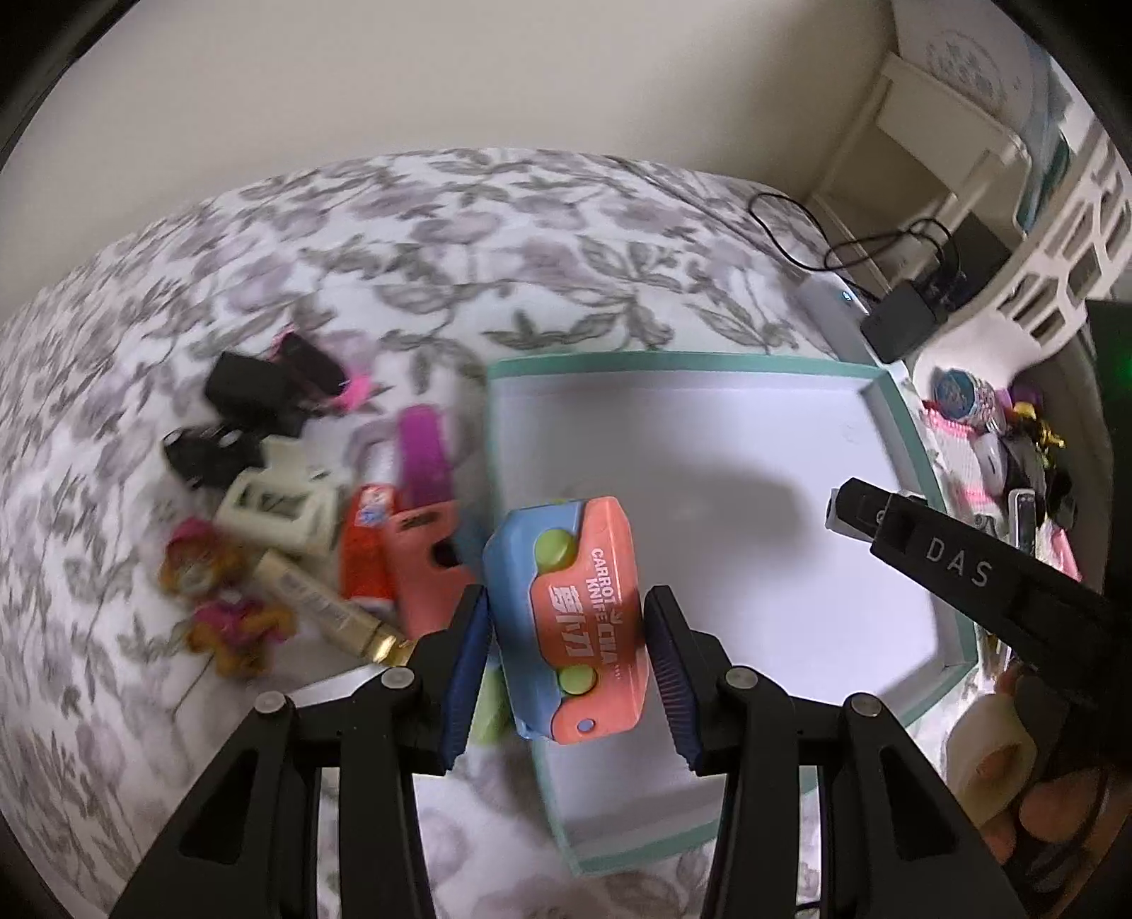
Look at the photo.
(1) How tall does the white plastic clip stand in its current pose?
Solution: 2.8 cm
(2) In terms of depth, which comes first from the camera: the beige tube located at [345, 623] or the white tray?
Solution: the beige tube
